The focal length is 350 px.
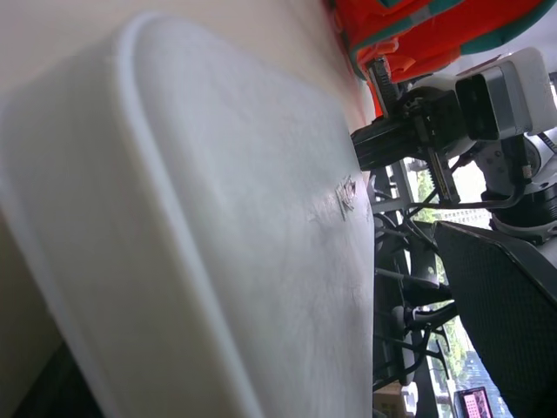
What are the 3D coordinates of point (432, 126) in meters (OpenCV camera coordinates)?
(0.104, -0.057, 0.232)

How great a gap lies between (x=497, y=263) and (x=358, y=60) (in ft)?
1.079

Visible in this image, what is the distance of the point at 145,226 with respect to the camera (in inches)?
1.69

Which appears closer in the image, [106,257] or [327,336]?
[106,257]

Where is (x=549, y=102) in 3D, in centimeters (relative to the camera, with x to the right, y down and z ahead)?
(14.4, -5.8, 18.0)

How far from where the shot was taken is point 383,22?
12.15 inches

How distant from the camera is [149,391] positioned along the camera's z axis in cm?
4.6

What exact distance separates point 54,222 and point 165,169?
0.63 inches

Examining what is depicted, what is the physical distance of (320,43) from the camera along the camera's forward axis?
0.292m

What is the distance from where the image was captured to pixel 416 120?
23.7cm

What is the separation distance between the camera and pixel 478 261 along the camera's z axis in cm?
7.8

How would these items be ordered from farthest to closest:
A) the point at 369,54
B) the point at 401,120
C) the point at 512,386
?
the point at 369,54, the point at 401,120, the point at 512,386

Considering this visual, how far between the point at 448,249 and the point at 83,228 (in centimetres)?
8.7

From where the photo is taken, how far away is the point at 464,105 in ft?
0.654

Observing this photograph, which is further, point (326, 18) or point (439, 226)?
point (326, 18)

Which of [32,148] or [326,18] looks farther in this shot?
[326,18]

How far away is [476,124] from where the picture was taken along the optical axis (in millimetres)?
199

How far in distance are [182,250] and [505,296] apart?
2.51 inches

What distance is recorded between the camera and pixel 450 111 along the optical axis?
0.224 metres

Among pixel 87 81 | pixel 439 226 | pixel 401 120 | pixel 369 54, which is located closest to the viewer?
pixel 87 81

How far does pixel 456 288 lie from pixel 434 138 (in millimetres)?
172

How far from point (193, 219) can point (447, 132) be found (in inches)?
8.93

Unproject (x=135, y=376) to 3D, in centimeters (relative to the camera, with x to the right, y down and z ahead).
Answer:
(-1.9, 2.2, 4.5)
